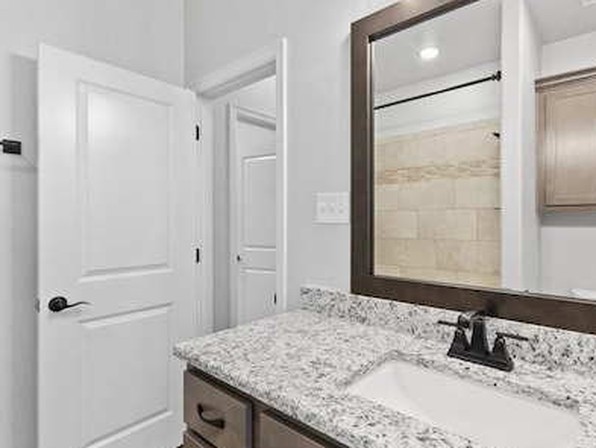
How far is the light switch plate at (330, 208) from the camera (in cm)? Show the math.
Edges: (314, 208), (350, 208)
True size ≈ 13.5 cm
Apparent size = 350 - 314 = 36 px
Focal length ≈ 370 px
Distance from the camera = focal length · true size / apparent size = 370 · 13.5 / 36 = 138.8 cm
